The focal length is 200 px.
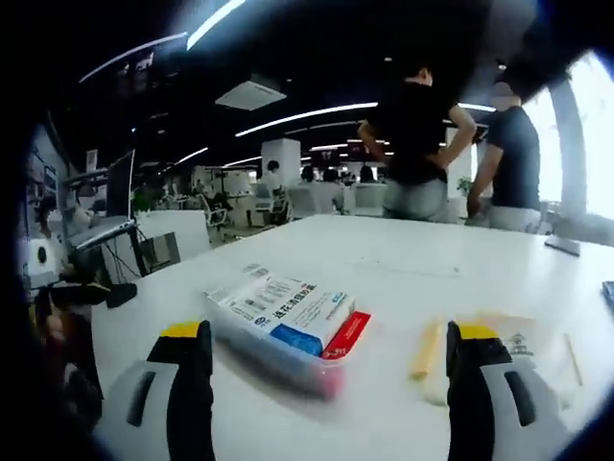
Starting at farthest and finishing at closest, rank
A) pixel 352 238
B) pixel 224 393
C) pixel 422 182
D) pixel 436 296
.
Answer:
1. pixel 422 182
2. pixel 352 238
3. pixel 436 296
4. pixel 224 393

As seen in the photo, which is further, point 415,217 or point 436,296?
point 415,217

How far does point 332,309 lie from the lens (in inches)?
8.65

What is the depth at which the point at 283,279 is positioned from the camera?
292 millimetres

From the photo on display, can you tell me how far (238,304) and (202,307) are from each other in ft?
0.468

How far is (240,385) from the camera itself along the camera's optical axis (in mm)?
163

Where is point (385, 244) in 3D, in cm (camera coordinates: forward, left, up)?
(63.8, -19.1, -3.8)

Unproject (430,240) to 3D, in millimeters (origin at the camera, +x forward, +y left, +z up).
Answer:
(659, -372, -28)

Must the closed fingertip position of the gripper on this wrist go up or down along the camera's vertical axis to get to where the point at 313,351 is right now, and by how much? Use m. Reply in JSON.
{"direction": "down", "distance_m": 0.053}

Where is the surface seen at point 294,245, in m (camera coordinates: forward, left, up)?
(0.654, 0.104, -0.041)

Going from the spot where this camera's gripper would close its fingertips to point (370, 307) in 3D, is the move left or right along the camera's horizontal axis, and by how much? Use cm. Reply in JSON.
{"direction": "right", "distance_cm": 6.3}

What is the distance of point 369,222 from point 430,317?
71.5 centimetres

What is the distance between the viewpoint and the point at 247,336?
0.624 feet

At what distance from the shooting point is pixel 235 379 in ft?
0.558

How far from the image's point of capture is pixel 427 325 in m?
0.255

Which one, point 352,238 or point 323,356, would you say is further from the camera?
point 352,238

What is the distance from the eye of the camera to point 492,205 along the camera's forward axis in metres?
0.886

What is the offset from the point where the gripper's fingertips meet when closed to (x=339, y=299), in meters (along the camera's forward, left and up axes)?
(0.113, -0.005, -0.026)

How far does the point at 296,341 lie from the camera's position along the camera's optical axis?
170mm

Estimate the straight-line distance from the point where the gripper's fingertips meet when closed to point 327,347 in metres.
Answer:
0.074

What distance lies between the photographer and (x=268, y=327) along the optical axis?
0.611 ft

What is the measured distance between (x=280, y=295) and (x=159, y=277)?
41.5cm

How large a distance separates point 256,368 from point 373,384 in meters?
0.136

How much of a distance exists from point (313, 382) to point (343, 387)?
0.036 meters

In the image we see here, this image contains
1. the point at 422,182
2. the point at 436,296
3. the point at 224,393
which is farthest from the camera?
the point at 422,182

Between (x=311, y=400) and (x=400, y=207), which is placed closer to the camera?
(x=311, y=400)

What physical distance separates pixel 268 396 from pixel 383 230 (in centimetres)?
74.7
